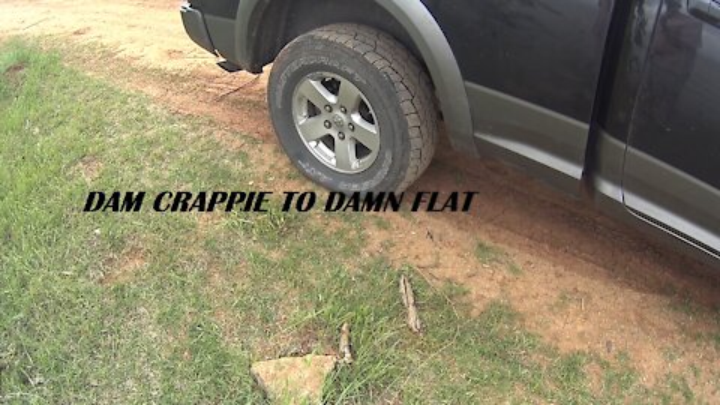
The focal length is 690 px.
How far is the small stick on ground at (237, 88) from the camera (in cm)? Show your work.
Opposite edges: (215, 100), (260, 76)
Real size ≈ 32.9 cm
Size in pixels = √((260 − 215)² + (100 − 76)²) = 51 px
Distance = focal length × real size / size in pixels = 690 × 32.9 / 51 = 445.1 cm
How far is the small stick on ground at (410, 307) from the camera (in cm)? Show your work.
Opposite edges: (402, 274), (416, 332)
Real size ≈ 25.0 cm
Size in pixels = √((416 − 402)² + (332 − 274)²) = 60 px
Distance = focal length × real size / size in pixels = 690 × 25.0 / 60 = 287.5 cm
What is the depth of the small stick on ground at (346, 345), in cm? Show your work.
Opposite edges: (344, 322), (348, 363)
Real size ≈ 16.6 cm
Size in pixels = √((348 − 344)² + (363 − 322)²) = 41 px
Distance = focal length × real size / size in pixels = 690 × 16.6 / 41 = 279.4 cm
